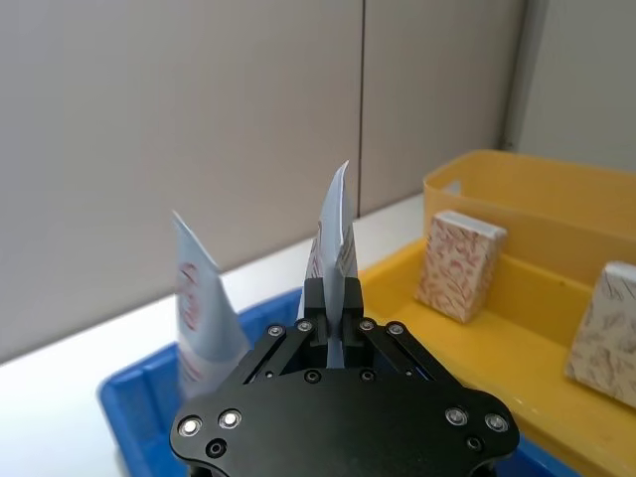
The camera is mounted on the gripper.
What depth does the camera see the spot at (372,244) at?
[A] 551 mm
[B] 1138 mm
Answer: A
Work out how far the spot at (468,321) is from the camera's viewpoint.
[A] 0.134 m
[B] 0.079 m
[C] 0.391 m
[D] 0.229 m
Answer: C
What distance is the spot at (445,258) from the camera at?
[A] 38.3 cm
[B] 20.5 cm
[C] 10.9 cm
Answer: A
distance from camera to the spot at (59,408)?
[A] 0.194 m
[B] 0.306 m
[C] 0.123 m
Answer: B
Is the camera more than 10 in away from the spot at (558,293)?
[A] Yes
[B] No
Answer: A
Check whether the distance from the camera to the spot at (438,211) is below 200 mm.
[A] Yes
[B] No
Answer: B
